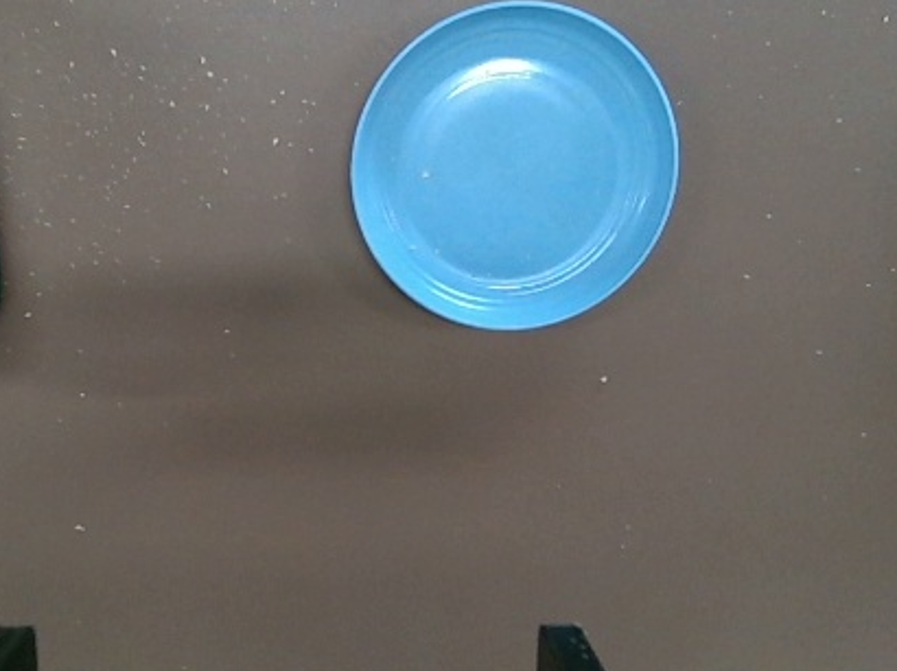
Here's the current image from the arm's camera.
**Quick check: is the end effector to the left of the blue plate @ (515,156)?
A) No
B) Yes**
B

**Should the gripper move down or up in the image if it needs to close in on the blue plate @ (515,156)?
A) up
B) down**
A

